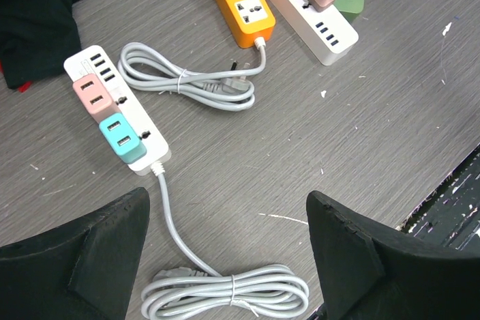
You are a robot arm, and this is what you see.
If I slice the image with a vertical cut through the gripper, which piece, left or right, would contain the white plastic power strip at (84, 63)?
Options: right | left
left
If you cropped rows off the top of the photo one at a time, which of the teal plug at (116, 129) or the white plastic power strip would disappear first?
Options: the teal plug | the white plastic power strip
the white plastic power strip
